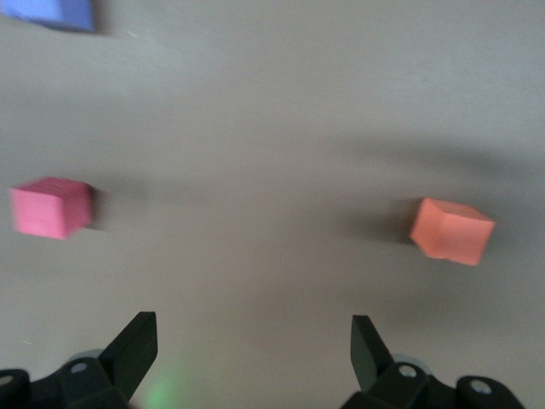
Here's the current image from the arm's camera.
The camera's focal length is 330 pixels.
To pass between the orange block at (452,229) and the pinkish-red cube at (50,208) without going around either, which side of the pinkish-red cube at (50,208) should the fingers skim past, right or left?
right

If the orange block at (452,229) is the target, is a leftward correction in the camera view the wrong move?
yes

If the gripper swept sideways toward the pinkish-red cube at (50,208), which of its sides, left or right, would the gripper reach first, as seen from the camera?
right

